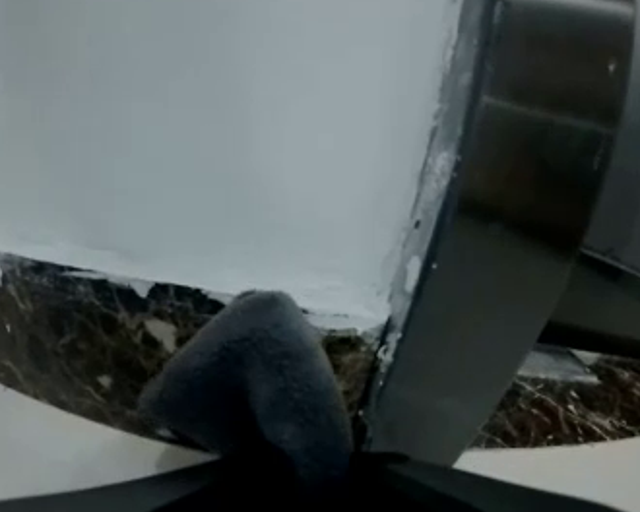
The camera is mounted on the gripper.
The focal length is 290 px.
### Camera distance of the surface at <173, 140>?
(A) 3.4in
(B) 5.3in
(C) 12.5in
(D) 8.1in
B

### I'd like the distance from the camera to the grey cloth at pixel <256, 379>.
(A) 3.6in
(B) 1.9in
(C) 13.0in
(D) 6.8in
A

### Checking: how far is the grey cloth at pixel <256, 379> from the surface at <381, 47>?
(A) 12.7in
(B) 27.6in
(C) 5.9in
C

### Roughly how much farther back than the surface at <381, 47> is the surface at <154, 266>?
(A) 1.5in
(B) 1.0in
B

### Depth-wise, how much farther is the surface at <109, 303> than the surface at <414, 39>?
1.0in

